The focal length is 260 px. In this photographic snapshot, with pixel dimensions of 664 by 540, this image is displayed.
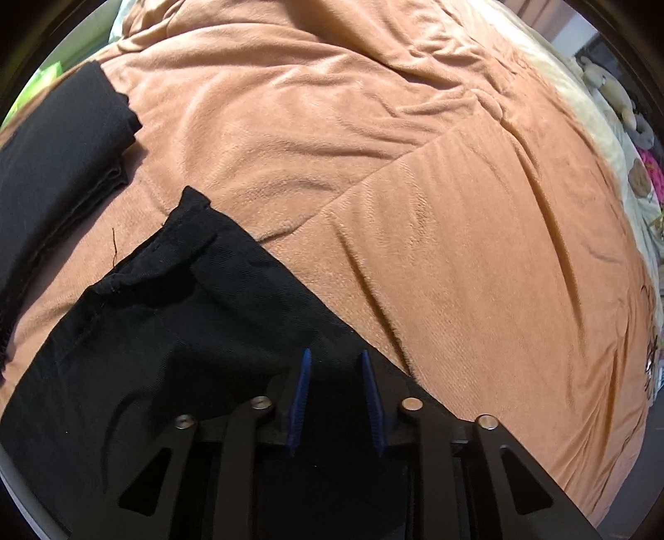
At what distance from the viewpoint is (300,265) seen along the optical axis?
0.402 feet

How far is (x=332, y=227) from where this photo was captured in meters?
0.131

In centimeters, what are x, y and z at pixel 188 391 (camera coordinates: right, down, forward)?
(-6.3, 4.5, 9.2)

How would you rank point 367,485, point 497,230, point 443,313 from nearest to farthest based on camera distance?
point 367,485, point 443,313, point 497,230

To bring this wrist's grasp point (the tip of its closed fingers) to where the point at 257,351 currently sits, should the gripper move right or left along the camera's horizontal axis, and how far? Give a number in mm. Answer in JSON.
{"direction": "left", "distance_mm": 32}

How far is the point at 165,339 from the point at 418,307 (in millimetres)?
125

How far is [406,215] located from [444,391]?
10.3cm

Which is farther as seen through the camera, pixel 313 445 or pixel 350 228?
pixel 350 228

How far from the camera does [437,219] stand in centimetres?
14.7

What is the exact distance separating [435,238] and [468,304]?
1.75 inches

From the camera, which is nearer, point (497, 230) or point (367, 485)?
point (367, 485)

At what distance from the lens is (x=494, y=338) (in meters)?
0.138

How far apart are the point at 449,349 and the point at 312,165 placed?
130 millimetres

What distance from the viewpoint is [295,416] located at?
70 millimetres

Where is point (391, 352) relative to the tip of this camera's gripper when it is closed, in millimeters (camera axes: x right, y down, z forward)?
(29, -3, -8)

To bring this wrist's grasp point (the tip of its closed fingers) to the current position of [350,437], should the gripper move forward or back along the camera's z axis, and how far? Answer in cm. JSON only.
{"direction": "back", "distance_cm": 2.9}

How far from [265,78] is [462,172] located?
169 mm

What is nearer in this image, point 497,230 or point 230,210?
point 230,210

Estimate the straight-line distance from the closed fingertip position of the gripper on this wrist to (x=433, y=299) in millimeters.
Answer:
62

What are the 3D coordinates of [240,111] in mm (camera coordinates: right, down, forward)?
(-62, -119, 134)

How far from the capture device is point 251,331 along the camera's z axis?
10.3 centimetres

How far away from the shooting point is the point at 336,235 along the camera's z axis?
13.0cm

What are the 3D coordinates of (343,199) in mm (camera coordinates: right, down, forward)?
(6, -49, 136)

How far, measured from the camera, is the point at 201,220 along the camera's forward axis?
0.335ft

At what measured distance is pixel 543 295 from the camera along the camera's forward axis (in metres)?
0.158

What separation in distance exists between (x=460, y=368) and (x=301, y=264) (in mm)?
105

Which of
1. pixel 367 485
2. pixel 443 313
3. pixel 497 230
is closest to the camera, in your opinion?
pixel 367 485
